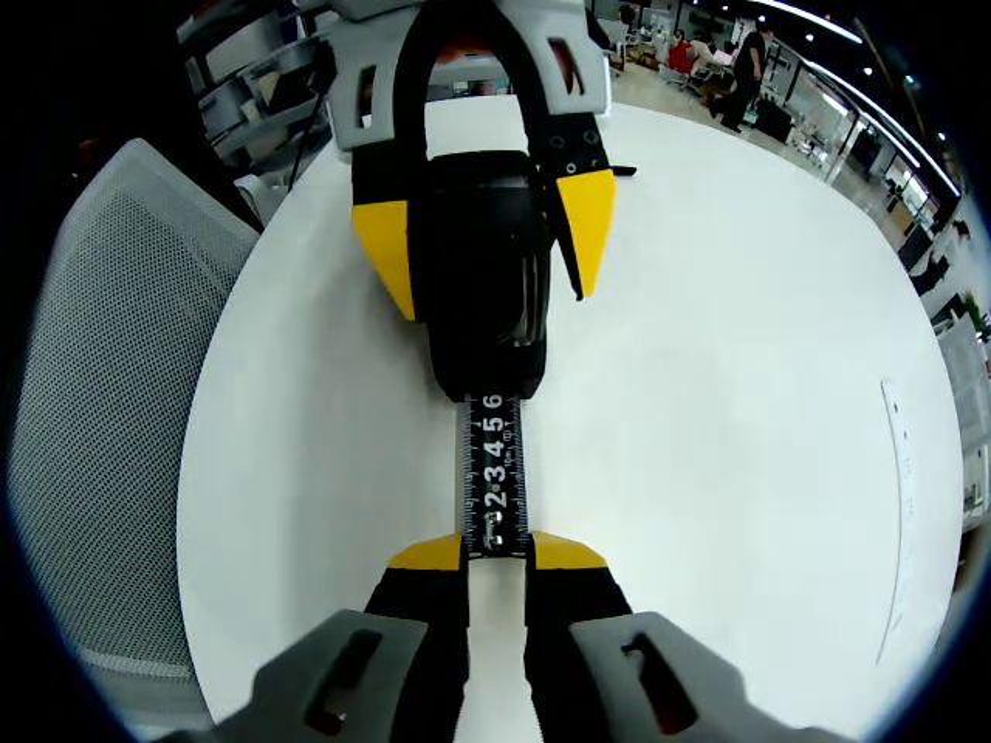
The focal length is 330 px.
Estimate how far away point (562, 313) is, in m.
0.167
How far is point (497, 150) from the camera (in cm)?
9.8
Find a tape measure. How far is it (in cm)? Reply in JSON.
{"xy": [497, 530], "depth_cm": 10.8}
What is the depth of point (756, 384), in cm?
14.8
